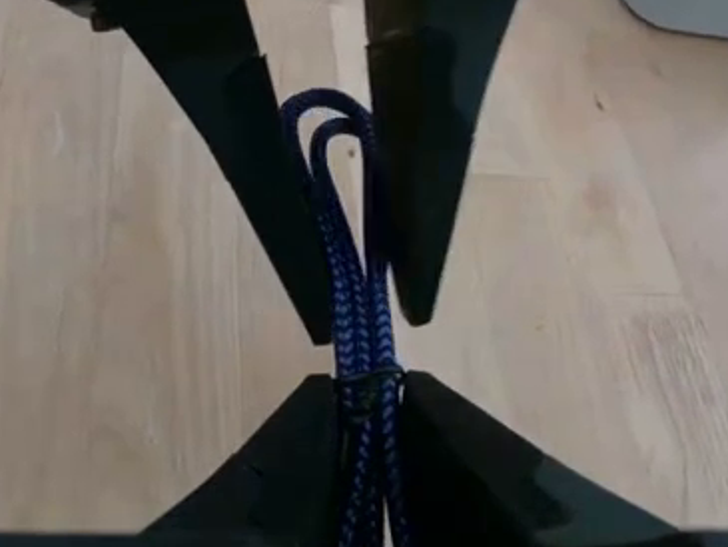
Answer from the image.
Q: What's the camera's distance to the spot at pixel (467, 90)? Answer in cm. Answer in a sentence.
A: The distance between the lens and the spot at pixel (467, 90) is 10.5 cm.
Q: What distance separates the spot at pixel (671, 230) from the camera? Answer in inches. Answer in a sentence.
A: The spot at pixel (671, 230) sits 11.7 in from the camera.
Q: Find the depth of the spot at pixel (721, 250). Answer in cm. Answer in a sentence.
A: The spot at pixel (721, 250) is at a depth of 30.0 cm.
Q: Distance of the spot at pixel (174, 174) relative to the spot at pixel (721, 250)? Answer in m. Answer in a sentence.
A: The distance from the spot at pixel (721, 250) to the spot at pixel (174, 174) is 0.237 m.
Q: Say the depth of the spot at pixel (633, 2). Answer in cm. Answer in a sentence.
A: The depth of the spot at pixel (633, 2) is 37.5 cm.
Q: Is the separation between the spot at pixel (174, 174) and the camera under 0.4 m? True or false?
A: true
